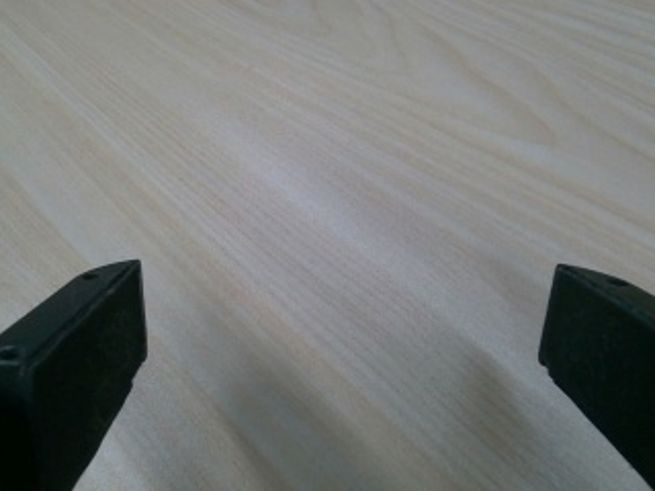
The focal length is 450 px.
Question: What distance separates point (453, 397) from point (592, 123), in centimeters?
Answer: 10.4 centimeters

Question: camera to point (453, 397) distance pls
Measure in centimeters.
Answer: 11.4 centimeters

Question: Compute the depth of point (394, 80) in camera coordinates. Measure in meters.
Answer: 0.166 meters

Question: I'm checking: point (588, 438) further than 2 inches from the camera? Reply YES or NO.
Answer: YES

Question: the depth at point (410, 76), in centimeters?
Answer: 16.6 centimeters

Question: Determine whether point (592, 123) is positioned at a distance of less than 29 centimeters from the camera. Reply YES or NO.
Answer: YES

